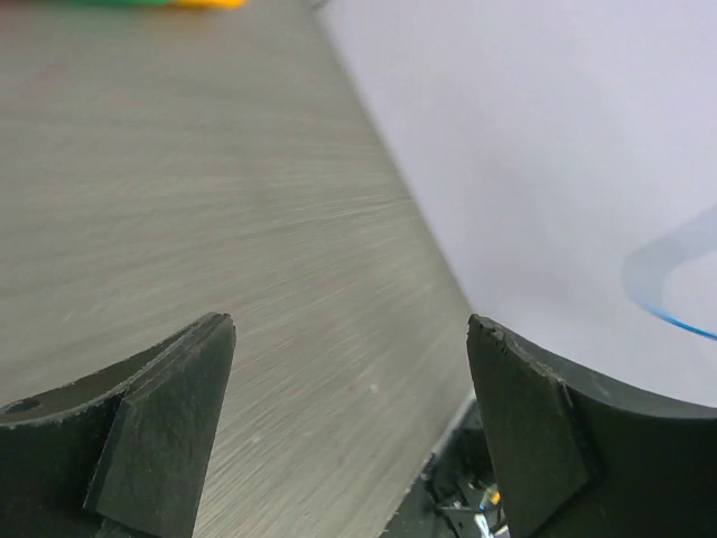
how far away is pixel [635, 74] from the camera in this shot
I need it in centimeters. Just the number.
61.4
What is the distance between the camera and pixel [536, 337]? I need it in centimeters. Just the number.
75.1
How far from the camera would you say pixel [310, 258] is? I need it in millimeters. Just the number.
456
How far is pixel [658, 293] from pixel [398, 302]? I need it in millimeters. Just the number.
411
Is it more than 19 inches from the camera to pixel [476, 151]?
yes
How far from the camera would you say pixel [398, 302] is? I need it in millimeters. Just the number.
558
